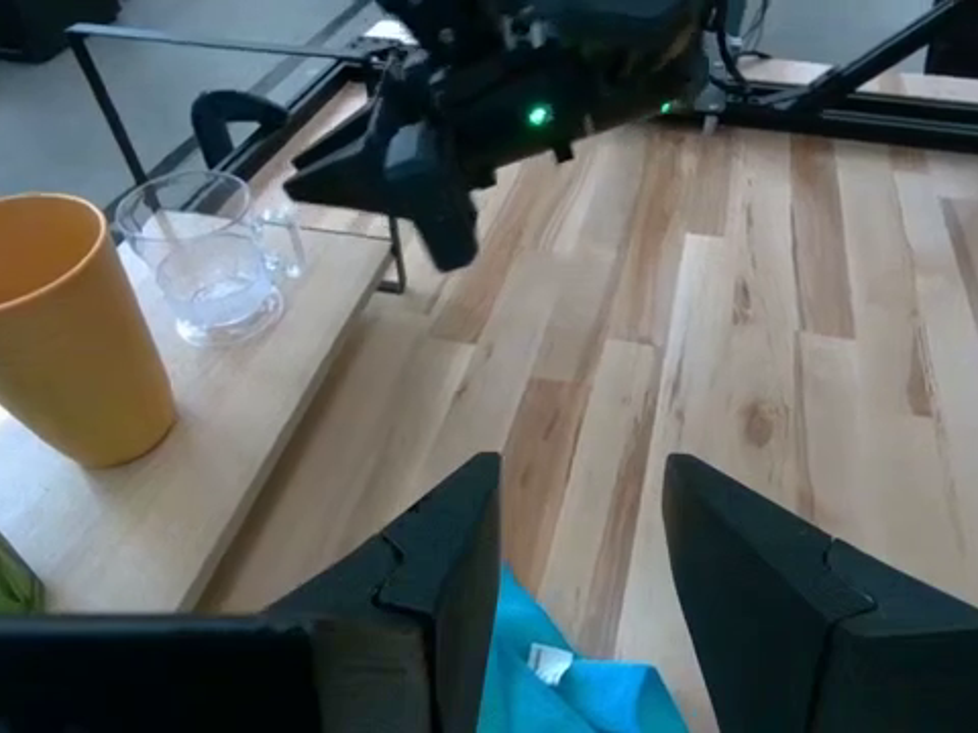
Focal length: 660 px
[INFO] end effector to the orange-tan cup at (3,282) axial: 20.3cm
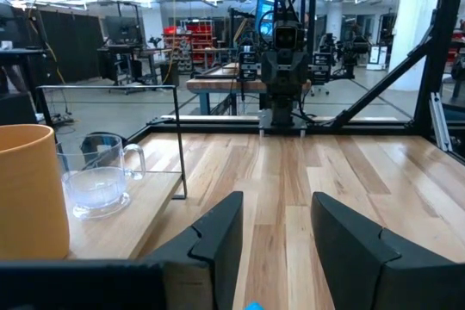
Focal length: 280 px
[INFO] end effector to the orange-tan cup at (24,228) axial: 9.0cm
